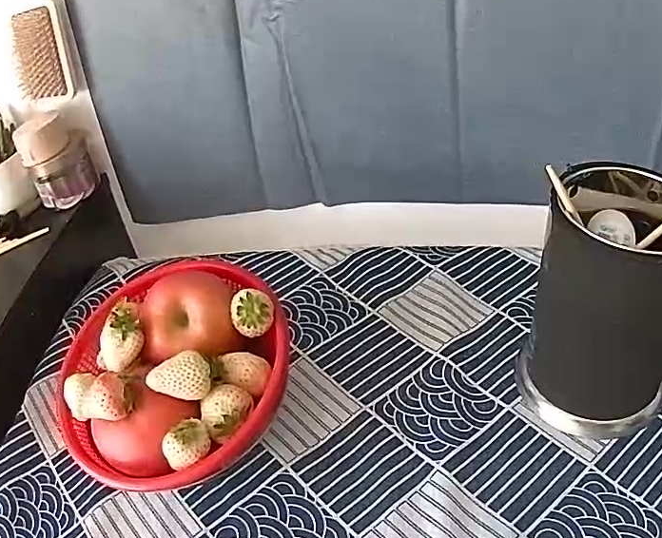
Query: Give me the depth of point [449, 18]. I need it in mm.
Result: The depth is 478 millimeters.
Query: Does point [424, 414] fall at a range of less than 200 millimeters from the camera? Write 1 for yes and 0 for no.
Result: 0
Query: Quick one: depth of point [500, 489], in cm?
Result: Somewhere near 35.2 centimeters.
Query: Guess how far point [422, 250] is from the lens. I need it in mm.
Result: About 553 millimeters.
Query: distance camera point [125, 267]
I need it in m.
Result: Its depth is about 0.593 meters.
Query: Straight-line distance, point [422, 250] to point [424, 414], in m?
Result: Straight line: 0.189 meters.
